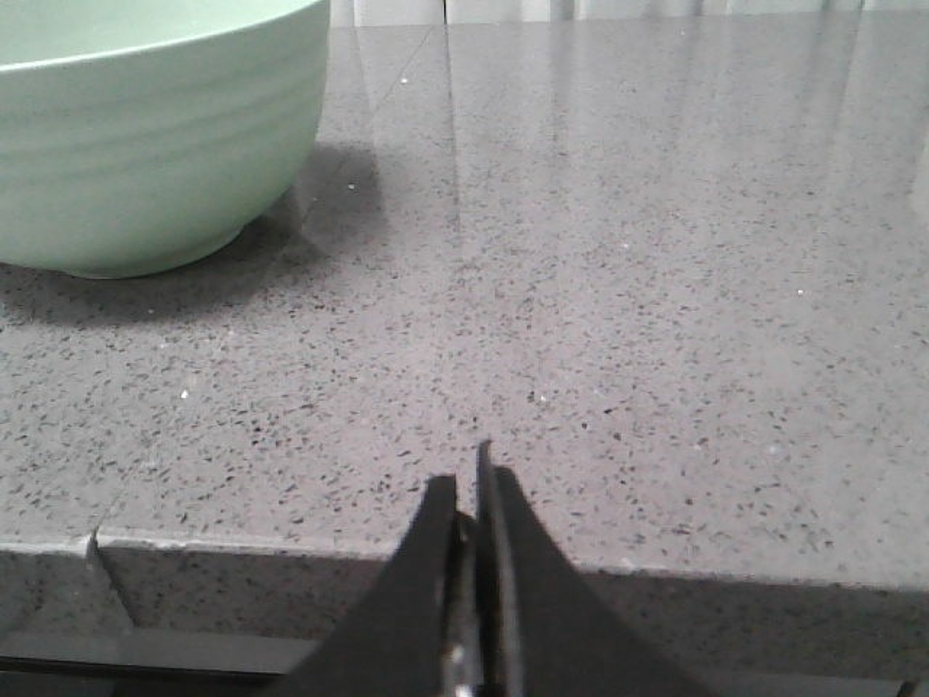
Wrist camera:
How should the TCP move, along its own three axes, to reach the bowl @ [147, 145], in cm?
In the end effector's frame, the offset from the fingertips to the bowl @ [147, 145] is 10.4cm left, 4.6cm up and 13.8cm forward.
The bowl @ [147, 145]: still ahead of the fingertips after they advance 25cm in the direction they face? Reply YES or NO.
NO
